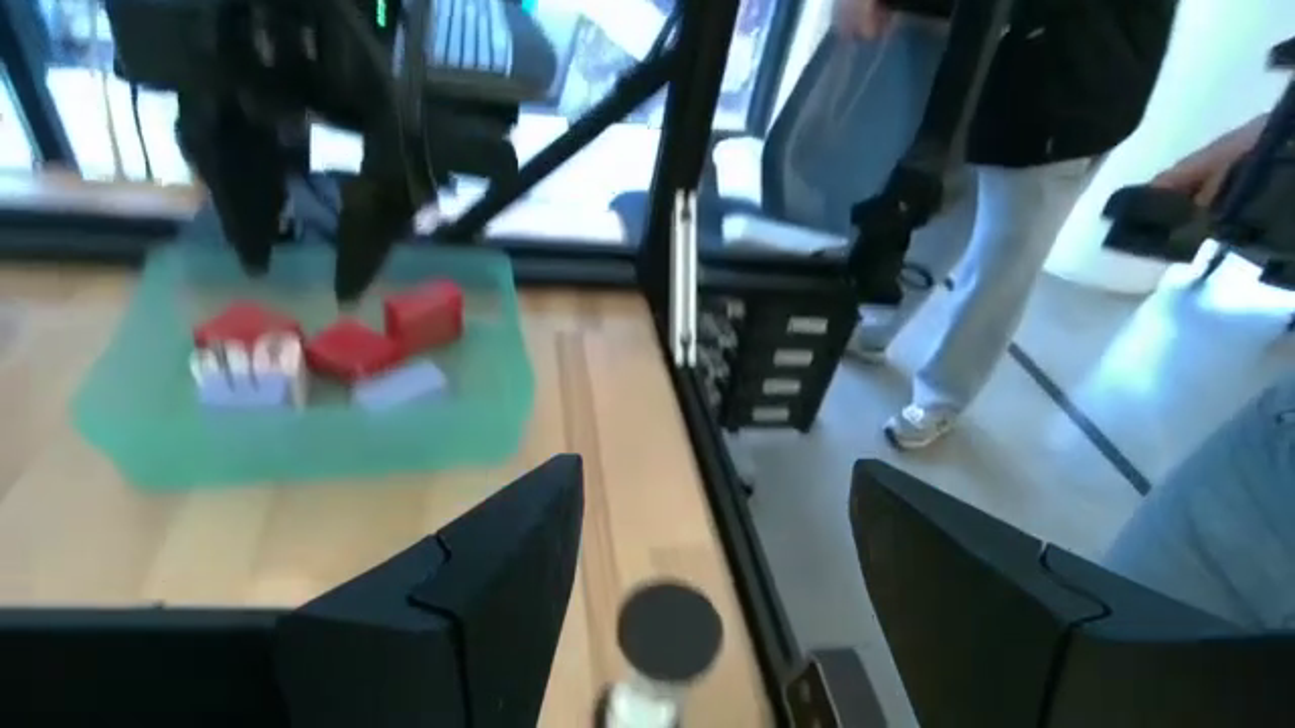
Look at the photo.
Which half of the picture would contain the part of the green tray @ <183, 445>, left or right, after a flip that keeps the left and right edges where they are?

Left.

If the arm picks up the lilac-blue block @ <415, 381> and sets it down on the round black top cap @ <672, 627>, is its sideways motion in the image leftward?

No.

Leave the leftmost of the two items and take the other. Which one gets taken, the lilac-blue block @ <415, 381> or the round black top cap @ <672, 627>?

The round black top cap.

